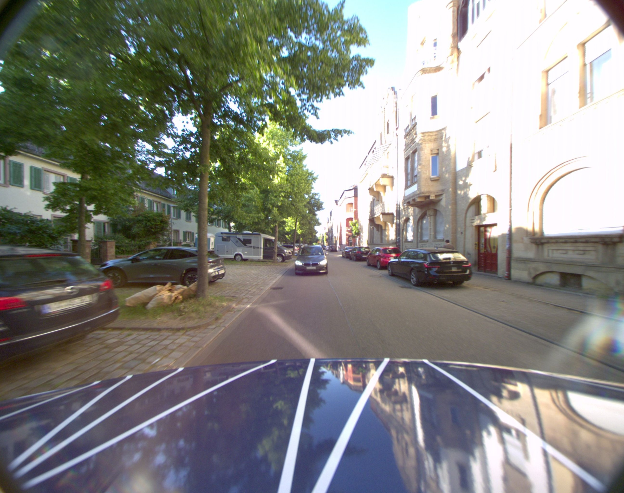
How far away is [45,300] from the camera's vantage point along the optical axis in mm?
2546

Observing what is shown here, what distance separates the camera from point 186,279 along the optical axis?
24.1 ft

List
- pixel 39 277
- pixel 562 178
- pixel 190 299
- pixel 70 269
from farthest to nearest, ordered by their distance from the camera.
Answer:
pixel 562 178 → pixel 190 299 → pixel 70 269 → pixel 39 277

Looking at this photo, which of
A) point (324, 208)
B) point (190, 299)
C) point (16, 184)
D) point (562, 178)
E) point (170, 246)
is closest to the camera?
point (190, 299)

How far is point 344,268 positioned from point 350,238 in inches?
1515

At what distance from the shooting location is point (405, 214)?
18709 millimetres

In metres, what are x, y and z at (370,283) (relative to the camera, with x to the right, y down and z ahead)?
(2.51, 1.51, 9.55)

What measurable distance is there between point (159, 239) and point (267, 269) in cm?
927

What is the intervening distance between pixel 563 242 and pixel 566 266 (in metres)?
0.72

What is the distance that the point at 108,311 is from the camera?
3.28 m

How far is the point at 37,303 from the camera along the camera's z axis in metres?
2.46

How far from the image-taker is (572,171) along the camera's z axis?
6.63 meters

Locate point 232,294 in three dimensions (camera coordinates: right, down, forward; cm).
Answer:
(-280, 157, 759)

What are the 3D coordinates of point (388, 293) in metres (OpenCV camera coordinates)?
(2.62, 1.55, 7.64)

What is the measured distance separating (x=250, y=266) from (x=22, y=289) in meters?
14.3

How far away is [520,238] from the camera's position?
8.24 metres

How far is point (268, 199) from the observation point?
15.9 meters

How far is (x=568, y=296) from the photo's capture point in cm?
639

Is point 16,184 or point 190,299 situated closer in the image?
point 190,299

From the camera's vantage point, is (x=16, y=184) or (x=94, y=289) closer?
(x=94, y=289)

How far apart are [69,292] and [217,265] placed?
17.2ft

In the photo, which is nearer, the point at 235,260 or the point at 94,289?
the point at 94,289

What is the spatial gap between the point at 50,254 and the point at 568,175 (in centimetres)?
2155
